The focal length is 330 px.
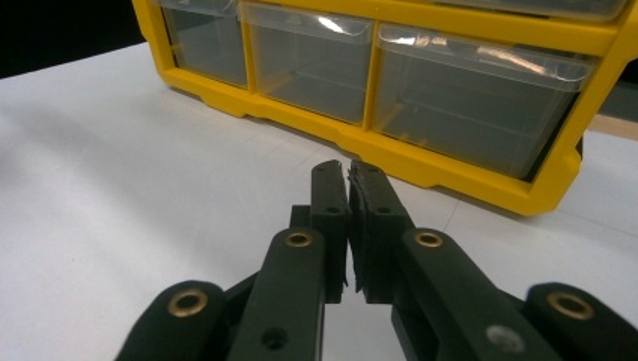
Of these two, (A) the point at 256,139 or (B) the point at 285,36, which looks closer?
(B) the point at 285,36

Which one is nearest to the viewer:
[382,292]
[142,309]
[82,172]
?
[382,292]

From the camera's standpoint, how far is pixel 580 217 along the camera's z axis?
0.730 feet

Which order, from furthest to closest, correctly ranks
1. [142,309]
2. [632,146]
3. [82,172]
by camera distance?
[632,146] → [82,172] → [142,309]

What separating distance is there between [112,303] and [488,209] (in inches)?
9.33

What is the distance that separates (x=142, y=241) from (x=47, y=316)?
5.6 cm

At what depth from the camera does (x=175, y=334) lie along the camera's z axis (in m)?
0.051

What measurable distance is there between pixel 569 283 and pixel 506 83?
11.8cm

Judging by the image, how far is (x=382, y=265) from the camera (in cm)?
8.2

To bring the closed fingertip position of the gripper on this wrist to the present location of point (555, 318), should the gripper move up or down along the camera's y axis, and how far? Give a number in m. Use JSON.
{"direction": "down", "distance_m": 0.017}

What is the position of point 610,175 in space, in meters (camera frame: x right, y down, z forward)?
(0.235, -0.004, 0.261)

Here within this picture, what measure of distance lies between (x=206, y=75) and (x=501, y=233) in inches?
11.94

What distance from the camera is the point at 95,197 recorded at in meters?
0.231

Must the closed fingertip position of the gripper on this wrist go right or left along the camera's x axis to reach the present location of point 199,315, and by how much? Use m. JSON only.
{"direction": "left", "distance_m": 0.029}

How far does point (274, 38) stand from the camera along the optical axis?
0.263 metres

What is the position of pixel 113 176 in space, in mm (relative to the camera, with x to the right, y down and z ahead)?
(-157, -3, 250)

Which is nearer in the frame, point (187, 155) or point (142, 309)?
point (142, 309)

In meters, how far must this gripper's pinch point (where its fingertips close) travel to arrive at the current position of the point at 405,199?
0.134

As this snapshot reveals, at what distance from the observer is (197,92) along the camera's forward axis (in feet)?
1.113

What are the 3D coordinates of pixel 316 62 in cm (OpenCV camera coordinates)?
(-0.1, -9.1, 25.3)

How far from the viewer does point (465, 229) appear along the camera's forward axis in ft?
0.700

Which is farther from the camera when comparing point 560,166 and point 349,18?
point 349,18

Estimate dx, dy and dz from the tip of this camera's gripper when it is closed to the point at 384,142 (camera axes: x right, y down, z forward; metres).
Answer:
(0.041, -0.035, 0.135)

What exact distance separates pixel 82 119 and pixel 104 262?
19.9cm

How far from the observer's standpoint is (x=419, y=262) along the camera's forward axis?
6.6 cm

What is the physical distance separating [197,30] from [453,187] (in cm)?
26.8

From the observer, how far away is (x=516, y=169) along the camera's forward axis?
210 mm
